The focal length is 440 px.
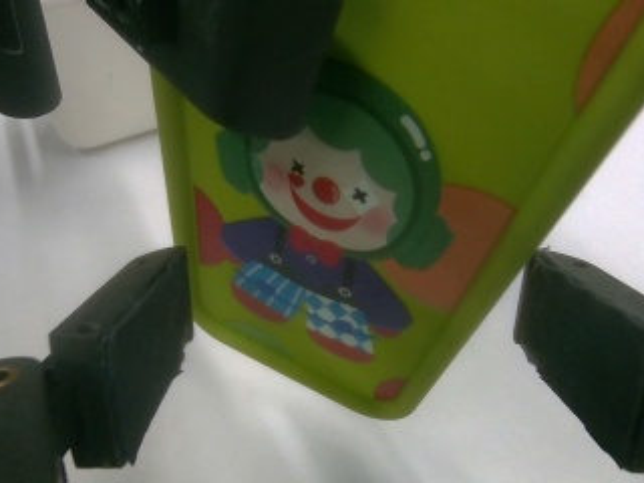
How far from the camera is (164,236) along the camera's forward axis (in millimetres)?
236

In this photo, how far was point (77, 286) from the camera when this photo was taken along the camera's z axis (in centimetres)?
21.5

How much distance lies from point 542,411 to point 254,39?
0.170m

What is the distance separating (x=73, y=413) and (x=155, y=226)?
198mm

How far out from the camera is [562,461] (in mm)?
154

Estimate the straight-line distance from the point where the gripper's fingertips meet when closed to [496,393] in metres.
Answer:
0.100

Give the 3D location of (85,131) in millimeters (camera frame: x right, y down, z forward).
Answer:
(-152, -71, 277)

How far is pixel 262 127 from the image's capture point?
6.4 cm

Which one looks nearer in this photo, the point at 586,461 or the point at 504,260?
the point at 504,260

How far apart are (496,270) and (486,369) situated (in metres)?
0.116

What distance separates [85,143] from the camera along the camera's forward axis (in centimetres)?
28.4

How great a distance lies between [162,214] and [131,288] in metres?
0.193

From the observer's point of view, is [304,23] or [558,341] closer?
[304,23]

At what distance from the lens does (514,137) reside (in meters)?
0.068

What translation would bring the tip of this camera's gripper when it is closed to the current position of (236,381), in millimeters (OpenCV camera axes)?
(-42, 51, 66)

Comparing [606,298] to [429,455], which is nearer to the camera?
[606,298]

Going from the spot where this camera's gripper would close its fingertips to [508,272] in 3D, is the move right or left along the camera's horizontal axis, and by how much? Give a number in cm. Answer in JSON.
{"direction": "right", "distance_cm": 2.7}

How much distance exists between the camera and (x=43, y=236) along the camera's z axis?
0.239m

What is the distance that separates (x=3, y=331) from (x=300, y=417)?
14.5cm

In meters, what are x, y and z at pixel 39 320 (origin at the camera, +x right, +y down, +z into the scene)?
(-0.133, 0.037, 0.202)

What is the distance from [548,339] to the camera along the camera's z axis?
0.270 ft

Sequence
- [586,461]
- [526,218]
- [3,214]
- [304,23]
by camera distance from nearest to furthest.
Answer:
[304,23] < [526,218] < [586,461] < [3,214]

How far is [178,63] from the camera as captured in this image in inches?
2.52

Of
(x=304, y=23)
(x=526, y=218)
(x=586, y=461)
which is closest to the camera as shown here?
(x=304, y=23)

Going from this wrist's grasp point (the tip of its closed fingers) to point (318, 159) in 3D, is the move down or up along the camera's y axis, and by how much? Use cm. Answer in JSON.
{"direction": "up", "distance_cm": 2.1}

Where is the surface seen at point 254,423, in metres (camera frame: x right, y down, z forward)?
(-0.026, 0.070, 0.167)
